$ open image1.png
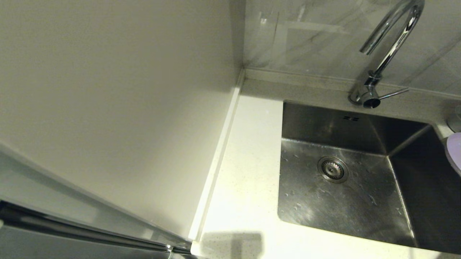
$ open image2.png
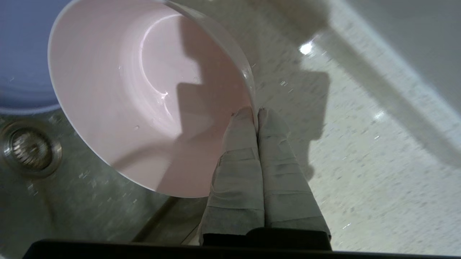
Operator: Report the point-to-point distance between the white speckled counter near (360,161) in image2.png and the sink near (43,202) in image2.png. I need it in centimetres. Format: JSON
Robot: {"value_cm": 58.3}
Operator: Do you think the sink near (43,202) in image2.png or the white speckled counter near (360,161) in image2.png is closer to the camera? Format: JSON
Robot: {"value": "white speckled counter"}
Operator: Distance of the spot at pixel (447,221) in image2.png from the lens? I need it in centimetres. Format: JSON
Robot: {"value_cm": 21.8}
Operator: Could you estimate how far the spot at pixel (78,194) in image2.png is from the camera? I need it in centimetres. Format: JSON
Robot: {"value_cm": 46.7}
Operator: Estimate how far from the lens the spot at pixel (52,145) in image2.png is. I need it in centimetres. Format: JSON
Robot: {"value_cm": 44.9}
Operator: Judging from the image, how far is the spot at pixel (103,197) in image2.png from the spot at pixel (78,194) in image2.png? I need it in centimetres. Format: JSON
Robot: {"value_cm": 5.4}
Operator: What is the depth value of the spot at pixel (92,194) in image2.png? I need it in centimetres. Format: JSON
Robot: {"value_cm": 46.5}
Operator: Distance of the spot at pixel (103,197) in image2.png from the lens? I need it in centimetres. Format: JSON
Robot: {"value_cm": 46.4}
